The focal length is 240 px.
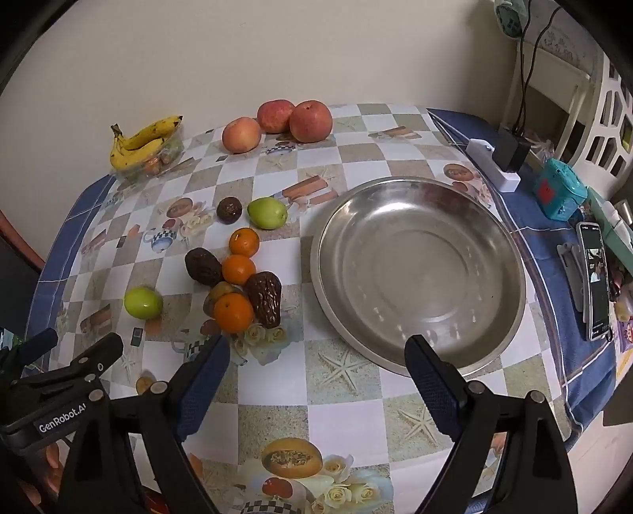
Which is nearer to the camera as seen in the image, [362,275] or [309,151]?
[362,275]

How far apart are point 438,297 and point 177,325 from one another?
0.958 ft

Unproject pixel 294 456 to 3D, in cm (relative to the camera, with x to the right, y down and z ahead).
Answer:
(-1.8, 16.1, 16.7)

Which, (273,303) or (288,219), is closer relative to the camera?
(273,303)

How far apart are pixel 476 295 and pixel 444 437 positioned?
0.153 m

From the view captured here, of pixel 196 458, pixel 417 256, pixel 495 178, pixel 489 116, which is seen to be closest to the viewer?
pixel 196 458

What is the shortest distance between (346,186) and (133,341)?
352 millimetres

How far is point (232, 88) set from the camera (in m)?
0.404

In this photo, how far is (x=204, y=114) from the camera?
0.446 meters

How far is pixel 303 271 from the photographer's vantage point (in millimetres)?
264

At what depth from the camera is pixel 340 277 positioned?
248mm

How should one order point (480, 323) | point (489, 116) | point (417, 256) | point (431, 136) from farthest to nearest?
point (489, 116), point (431, 136), point (417, 256), point (480, 323)

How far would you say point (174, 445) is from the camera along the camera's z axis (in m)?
0.044

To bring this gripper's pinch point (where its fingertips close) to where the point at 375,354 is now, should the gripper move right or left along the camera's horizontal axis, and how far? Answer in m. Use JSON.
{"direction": "right", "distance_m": 0.046}

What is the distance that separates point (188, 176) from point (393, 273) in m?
0.391

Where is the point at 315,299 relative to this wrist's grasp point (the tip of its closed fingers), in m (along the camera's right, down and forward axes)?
(-0.001, -0.008, 0.117)

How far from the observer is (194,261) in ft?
0.822

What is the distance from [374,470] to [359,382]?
8.6cm

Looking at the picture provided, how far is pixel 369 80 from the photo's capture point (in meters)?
0.405

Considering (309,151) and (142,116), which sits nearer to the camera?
(309,151)

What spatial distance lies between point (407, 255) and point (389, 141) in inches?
9.44

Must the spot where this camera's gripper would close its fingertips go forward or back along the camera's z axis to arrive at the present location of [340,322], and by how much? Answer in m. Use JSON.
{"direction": "forward", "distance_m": 0.068}

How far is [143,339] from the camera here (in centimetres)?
23.9

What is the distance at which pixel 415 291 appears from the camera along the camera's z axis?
23.7 cm

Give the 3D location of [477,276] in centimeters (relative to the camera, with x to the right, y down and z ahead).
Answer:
(18.5, 0.5, 23.4)

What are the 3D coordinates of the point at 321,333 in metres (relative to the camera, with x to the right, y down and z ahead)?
(0.005, 0.059, 0.228)

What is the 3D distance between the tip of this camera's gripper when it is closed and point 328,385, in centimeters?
9.8
